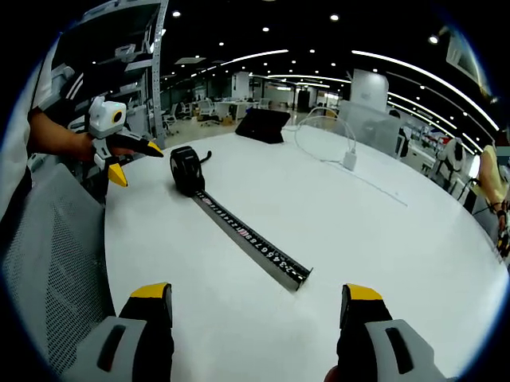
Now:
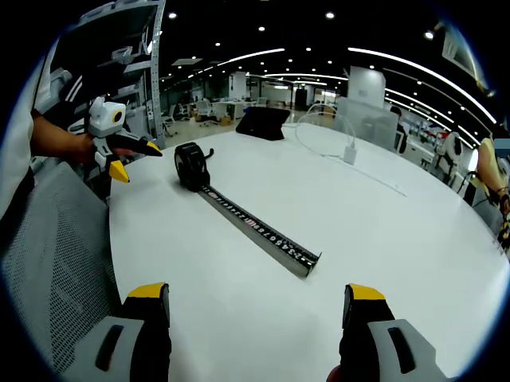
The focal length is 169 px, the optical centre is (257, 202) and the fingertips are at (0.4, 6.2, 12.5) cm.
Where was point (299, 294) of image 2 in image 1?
[290, 306]
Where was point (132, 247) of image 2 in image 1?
[127, 250]
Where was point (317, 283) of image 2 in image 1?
[308, 297]
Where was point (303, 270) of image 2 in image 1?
[293, 284]
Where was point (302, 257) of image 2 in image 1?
[294, 271]
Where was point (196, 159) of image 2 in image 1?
[190, 164]
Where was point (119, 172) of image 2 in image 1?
[118, 176]
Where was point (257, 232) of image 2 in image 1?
[249, 243]
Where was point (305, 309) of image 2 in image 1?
[297, 320]
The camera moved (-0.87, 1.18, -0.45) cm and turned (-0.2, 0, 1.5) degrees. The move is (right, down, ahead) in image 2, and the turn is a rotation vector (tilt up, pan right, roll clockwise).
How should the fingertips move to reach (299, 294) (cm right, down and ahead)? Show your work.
Match in image 1: (290, 306)
Lens distortion: too large to triangulate
Estimated depth ≈ 15.4 cm
Right of the camera ≈ 4.4 cm
Down from the camera ≈ 9.6 cm
From the fingertips = (right, down, depth) - fingertips = (4.4, 9.6, 15.4) - (0.4, 6.2, 12.5) = (4.0, 3.4, 2.9) cm
Between the fingers? no
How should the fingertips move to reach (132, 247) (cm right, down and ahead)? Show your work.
Match in image 1: (127, 250)
Lens distortion: too large to triangulate
Estimated depth ≈ 18.8 cm
Right of the camera ≈ -17.9 cm
Down from the camera ≈ 6.4 cm
From the fingertips = (right, down, depth) - fingertips = (-17.9, 6.4, 18.8) - (0.4, 6.2, 12.5) = (-18.3, 0.2, 6.3) cm
Between the fingers? no
